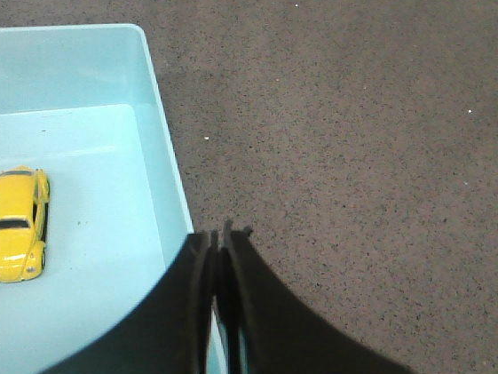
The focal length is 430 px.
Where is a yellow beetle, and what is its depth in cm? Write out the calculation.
Location: (11, 257)
Edges: (10, 281), (17, 166)
Apparent span = √((17 - 10)² + (281 - 166)²) = 115 px
True span ≈ 9.6 cm
Depth = focal length × true span / apparent span = 430 × 9.6 / 115 = 35.9 cm
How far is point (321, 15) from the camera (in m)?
0.63
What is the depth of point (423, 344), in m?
0.38
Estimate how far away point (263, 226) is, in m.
0.42
